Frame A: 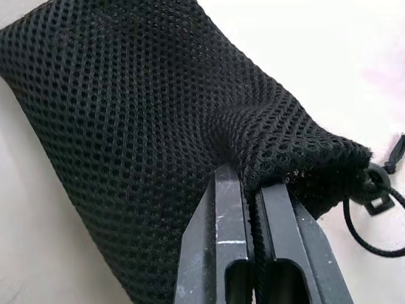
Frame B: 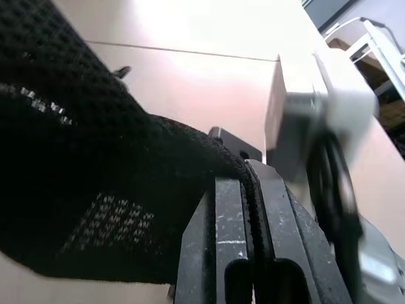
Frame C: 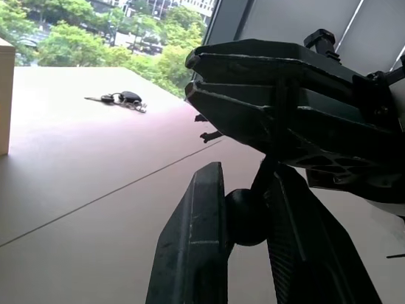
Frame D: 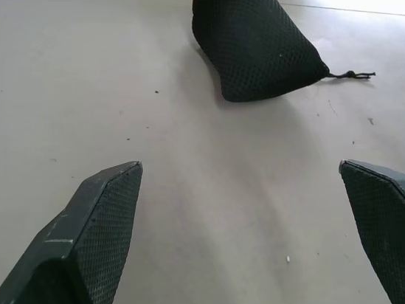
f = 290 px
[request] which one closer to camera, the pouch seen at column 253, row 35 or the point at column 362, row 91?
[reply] The pouch seen at column 253, row 35.
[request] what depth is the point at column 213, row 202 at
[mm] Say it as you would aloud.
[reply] One hundred fifty millimetres.
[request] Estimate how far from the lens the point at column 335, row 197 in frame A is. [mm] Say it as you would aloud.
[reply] Eighty-five millimetres.
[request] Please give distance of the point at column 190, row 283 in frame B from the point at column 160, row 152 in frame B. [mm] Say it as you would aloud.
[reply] Forty millimetres.
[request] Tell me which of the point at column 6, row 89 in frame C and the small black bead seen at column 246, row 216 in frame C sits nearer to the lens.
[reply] The small black bead seen at column 246, row 216 in frame C.
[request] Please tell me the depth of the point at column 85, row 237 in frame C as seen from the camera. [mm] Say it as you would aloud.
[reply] Two hundred ninety-one millimetres.
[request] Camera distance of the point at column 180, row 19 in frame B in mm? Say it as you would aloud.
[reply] Three hundred forty-seven millimetres.
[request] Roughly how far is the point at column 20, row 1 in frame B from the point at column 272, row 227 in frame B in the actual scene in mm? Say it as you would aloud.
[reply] Eighty millimetres.
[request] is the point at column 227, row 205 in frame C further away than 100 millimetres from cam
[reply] No.
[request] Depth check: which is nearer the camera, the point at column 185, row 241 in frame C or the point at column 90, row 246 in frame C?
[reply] The point at column 185, row 241 in frame C.
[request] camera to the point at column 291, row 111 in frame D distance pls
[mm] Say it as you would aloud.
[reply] Two hundred fourteen millimetres.
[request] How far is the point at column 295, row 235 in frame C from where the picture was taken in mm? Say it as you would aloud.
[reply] Sixty-five millimetres.
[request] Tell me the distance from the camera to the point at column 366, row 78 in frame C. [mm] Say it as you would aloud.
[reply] Ninety-six millimetres.
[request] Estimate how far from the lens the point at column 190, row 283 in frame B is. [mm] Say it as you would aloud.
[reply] Fifty-five millimetres.
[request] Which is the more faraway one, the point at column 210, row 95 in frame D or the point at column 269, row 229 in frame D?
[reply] The point at column 210, row 95 in frame D.
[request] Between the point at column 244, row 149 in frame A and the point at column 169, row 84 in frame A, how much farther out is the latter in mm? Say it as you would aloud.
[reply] Forty millimetres.
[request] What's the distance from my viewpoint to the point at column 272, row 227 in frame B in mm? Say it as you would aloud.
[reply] Sixty-three millimetres.
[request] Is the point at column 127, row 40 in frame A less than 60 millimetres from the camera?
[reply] No.
